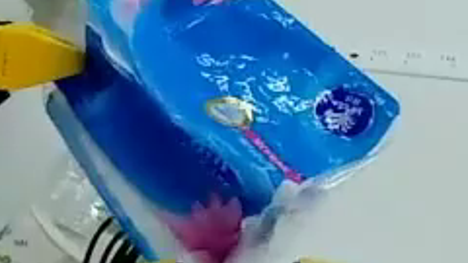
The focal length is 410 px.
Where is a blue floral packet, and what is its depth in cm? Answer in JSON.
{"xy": [209, 112], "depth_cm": 14.1}
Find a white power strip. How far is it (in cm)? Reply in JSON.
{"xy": [429, 63], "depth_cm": 42.5}
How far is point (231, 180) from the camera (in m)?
0.123
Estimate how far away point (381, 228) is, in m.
0.277
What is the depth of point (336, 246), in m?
0.276
